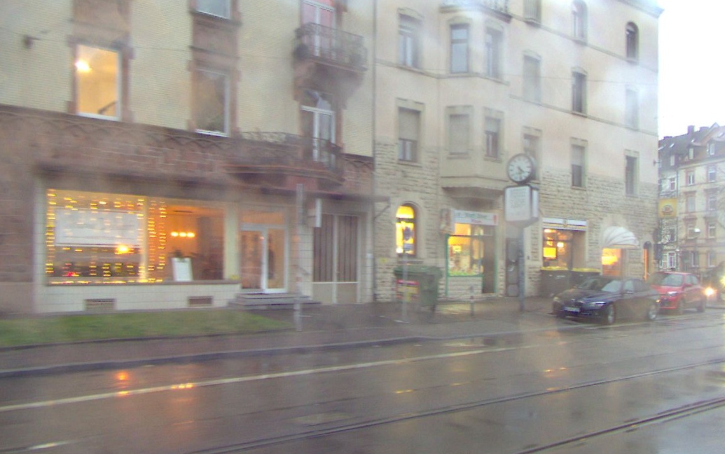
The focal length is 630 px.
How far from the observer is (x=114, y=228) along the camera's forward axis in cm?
1675

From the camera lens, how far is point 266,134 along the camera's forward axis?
20168 mm

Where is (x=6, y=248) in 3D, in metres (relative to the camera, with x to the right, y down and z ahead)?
(-8.90, 0.49, 14.93)

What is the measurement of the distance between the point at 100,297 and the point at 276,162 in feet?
22.9

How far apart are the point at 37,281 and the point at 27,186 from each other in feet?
7.68

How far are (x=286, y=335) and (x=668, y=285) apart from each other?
677 inches

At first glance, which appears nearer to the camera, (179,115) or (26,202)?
(26,202)

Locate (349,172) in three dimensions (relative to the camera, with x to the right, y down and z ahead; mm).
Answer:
(-484, -1827, 22315)

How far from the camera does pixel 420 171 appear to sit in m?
24.7

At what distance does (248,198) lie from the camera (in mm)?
19576

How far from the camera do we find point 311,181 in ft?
65.8

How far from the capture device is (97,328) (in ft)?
37.5

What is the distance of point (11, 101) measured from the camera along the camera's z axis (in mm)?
15177

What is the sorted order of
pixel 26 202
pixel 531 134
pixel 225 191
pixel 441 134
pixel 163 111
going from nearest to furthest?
1. pixel 26 202
2. pixel 163 111
3. pixel 225 191
4. pixel 441 134
5. pixel 531 134

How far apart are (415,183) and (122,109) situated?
37.9 feet

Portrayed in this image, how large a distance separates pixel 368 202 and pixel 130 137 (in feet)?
29.2

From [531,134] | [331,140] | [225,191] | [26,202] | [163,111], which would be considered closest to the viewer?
[26,202]

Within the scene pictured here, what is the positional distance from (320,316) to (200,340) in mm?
5485

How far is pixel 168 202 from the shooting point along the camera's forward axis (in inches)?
744

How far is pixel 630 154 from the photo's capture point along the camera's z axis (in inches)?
1396

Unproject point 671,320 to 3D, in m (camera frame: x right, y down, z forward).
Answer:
(11.58, 3.40, 24.58)

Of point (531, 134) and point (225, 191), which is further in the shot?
point (531, 134)

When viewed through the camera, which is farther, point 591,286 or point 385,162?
point 385,162
